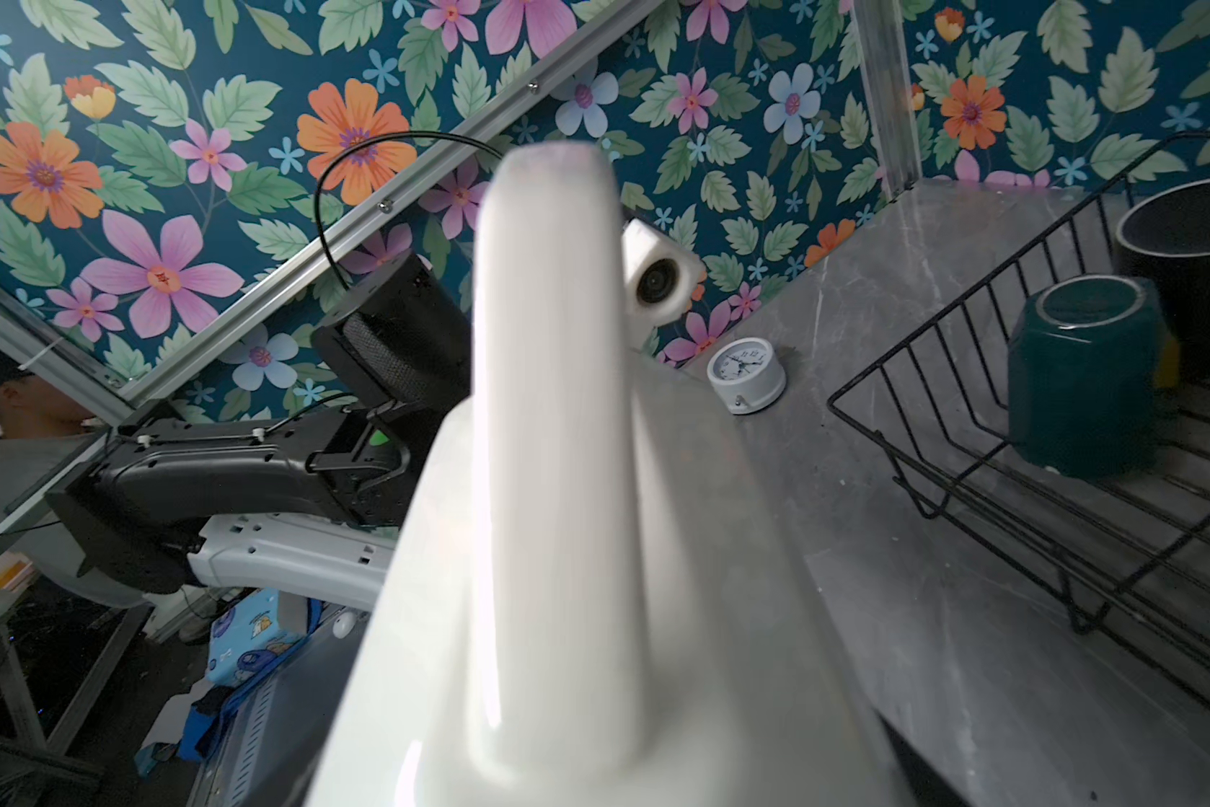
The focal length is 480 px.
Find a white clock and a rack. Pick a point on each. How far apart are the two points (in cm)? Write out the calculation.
White clock: pixel (745, 371), depth ~ 57.8 cm
Rack: pixel (1139, 548), depth ~ 31.1 cm
Gap across the image ~ 21.6 cm
Depth gap = 57.8 - 31.1 = 26.7 cm
Straight-line distance = sqrt(gap across the image**2 + depth gap**2) = sqrt(21.6**2 + 26.7**2) = 34.3 cm
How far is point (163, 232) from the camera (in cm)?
52.8
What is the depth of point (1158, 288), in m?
0.317
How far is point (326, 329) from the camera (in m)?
0.247
